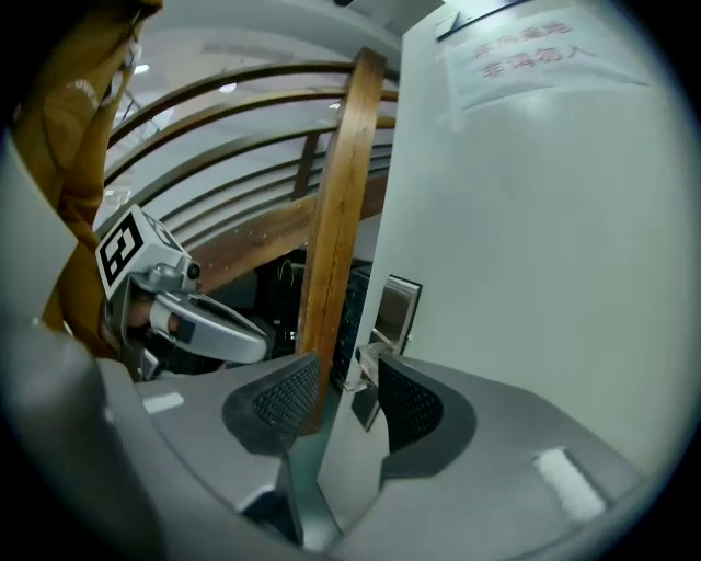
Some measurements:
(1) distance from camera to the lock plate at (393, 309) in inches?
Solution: The lock plate at (393, 309) sits about 10.4 inches away.
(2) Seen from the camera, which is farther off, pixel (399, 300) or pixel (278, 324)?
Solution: Pixel (278, 324) is deeper.
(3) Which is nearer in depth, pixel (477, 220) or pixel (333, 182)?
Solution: Pixel (477, 220) is nearer.
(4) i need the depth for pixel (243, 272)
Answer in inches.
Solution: Close to 24.3 inches.
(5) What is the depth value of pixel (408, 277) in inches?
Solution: 10.0 inches or so.
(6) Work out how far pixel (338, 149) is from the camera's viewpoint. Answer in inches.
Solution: Roughly 20.5 inches.
